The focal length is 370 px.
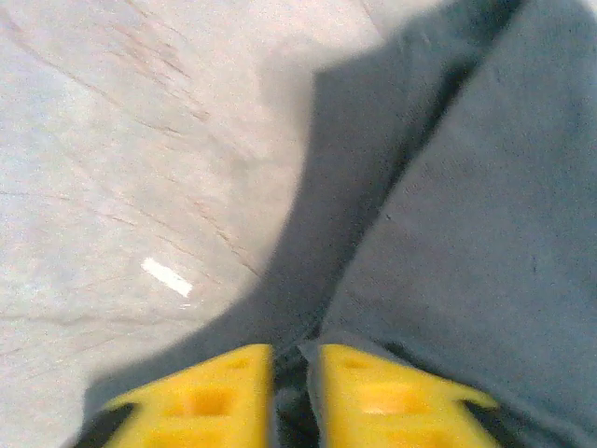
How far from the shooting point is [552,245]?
123 millimetres

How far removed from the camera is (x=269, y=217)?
123 millimetres

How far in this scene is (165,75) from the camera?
4.29 inches

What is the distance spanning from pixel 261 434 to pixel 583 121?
125mm

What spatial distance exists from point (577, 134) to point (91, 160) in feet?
0.503

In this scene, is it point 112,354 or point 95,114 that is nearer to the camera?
point 95,114

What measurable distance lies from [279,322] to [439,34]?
10.7cm

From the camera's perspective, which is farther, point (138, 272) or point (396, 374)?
point (138, 272)

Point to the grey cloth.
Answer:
(297,373)

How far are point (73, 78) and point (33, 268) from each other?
0.070 meters

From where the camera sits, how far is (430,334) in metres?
0.128

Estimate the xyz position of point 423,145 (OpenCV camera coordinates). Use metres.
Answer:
(0.040, -0.025, 0.113)

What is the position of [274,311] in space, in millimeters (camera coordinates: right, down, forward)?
(-7, 32, 135)

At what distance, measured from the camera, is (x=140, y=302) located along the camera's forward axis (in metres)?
0.136

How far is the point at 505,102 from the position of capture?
10.4 cm

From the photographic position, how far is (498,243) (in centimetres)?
11.9

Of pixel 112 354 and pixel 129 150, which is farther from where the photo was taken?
pixel 112 354

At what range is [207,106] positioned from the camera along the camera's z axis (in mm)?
112
